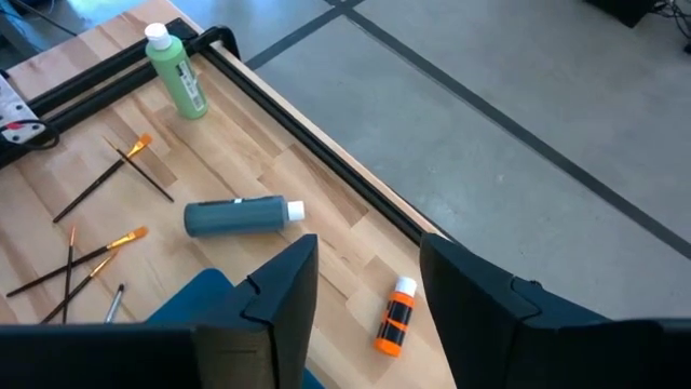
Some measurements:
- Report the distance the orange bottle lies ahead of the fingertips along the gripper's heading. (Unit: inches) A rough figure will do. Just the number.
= 11
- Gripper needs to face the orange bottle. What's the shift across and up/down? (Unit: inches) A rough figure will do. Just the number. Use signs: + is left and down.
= [-2, 10]
